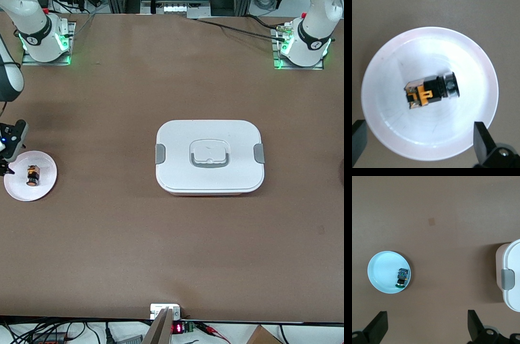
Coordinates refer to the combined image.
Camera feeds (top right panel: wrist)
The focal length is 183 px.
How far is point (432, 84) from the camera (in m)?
0.23
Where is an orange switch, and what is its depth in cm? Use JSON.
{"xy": [431, 91], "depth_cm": 22.7}
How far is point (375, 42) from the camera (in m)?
0.26
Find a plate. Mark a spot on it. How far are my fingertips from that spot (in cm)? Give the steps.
Where the fingertips would meet: at (421, 125), depth ≈ 16.4 cm
Plate: at (471, 68), depth ≈ 26.1 cm
Ahead = object depth - fingertip depth = 26.1 - 16.4 = 9.7 cm
Right of the fingertips ≈ 6.4 cm
Down from the fingertips ≈ -4.6 cm
Distance = √(ahead² + right² + down²) = √(9.7² + 6.4² + (-4.6)²) = 12.5 cm
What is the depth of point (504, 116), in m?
0.28
